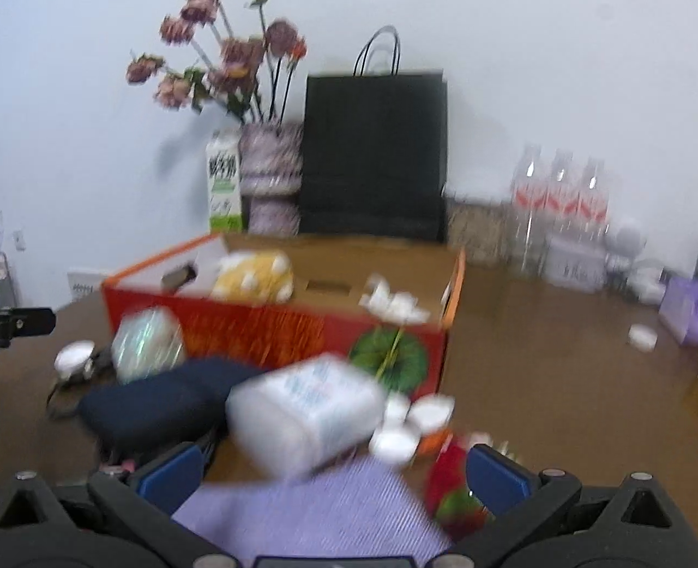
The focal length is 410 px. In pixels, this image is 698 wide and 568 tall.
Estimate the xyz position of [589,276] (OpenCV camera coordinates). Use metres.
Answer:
(0.399, -0.028, 0.592)

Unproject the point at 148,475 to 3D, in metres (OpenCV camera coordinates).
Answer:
(-0.051, 0.047, 0.085)

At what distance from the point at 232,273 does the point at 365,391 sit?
242 mm

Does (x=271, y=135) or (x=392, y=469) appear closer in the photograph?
(x=392, y=469)

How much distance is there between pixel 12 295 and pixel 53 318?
1.793 m

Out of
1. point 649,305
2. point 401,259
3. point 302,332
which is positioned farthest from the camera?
point 649,305

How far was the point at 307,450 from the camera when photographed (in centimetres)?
21.0

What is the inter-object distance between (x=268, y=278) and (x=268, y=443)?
255 mm

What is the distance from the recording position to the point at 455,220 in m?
0.674

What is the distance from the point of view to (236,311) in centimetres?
30.6

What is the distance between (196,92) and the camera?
690 millimetres

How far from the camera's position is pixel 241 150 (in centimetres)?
75.6

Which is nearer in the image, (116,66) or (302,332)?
(302,332)

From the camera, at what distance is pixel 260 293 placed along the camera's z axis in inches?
17.14

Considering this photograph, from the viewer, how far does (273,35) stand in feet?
1.941

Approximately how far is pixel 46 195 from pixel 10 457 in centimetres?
135.1

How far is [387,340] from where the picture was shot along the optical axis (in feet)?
0.910

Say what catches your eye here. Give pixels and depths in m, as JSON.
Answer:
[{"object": "red toy", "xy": [455, 486], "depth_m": 0.174}, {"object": "dark blue pouch", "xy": [160, 404], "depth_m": 0.217}, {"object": "purple cloth", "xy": [312, 508], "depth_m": 0.192}, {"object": "white tissue pack", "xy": [307, 409], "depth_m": 0.223}]
